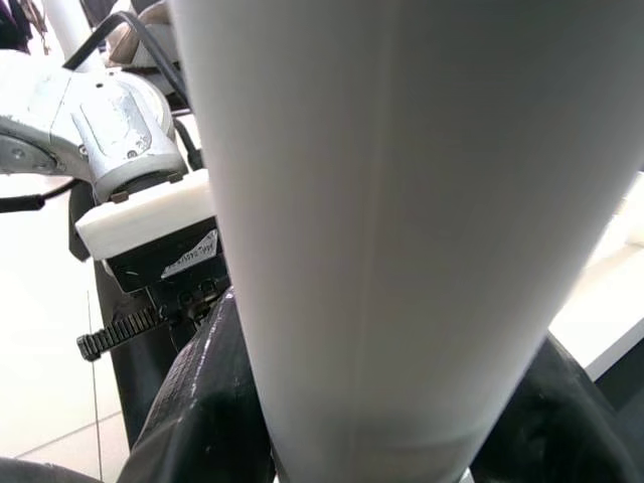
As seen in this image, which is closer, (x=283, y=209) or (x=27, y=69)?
(x=283, y=209)

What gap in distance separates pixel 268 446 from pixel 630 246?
1.205 feet

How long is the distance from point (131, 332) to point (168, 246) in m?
0.092

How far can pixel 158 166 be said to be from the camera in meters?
0.199

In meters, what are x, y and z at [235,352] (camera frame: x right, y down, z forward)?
(-0.013, 0.018, 0.063)

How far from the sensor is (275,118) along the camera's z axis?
4.4 centimetres

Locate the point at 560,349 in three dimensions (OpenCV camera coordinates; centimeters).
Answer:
(3.9, 1.9, 6.6)

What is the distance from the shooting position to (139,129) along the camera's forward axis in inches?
7.83

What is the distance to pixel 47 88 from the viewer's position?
0.197m

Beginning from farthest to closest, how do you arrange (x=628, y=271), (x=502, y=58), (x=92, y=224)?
(x=628, y=271)
(x=92, y=224)
(x=502, y=58)

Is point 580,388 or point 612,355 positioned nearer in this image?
point 580,388

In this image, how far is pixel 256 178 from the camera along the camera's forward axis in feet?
0.160

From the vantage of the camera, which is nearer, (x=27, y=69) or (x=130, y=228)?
(x=130, y=228)

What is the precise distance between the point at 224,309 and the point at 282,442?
23mm

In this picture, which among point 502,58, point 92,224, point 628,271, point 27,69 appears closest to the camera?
point 502,58

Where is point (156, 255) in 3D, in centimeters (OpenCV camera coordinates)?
(-5.5, 0.6, 13.5)

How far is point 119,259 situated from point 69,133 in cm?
10.4

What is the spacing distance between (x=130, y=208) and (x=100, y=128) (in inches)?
3.59

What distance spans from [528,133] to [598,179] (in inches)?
0.44

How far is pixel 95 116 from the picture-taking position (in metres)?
0.194

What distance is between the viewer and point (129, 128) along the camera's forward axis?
197 millimetres

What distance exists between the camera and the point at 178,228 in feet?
0.441

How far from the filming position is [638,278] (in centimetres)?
30.2
